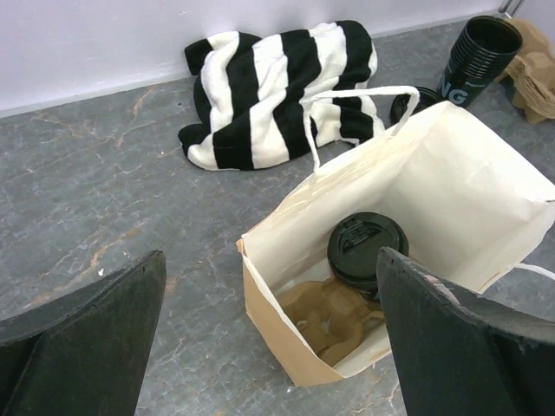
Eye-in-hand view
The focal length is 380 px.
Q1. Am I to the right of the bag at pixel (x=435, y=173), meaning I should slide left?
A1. No

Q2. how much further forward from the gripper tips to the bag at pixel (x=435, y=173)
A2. Roughly 17 cm

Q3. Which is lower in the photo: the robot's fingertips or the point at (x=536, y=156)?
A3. The robot's fingertips

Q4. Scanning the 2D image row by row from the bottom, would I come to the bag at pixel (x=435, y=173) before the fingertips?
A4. No

